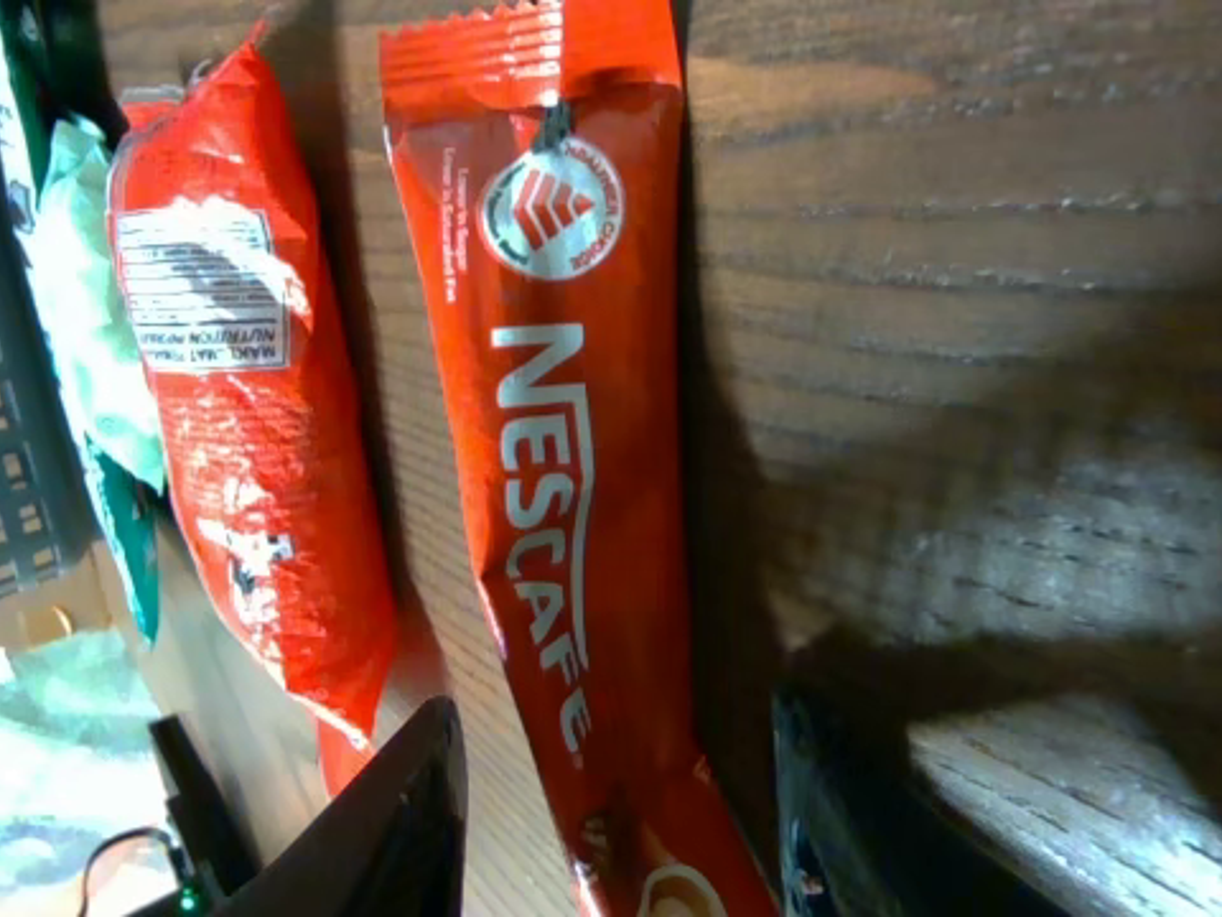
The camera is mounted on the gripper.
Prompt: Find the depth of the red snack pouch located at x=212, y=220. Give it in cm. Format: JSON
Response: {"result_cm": 15.0}

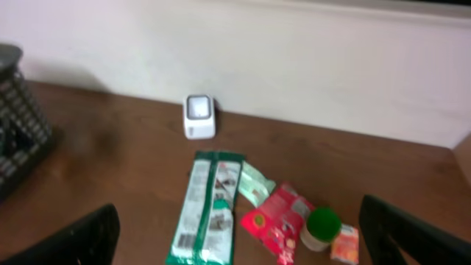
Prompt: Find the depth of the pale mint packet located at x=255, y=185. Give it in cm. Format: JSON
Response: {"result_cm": 60.7}

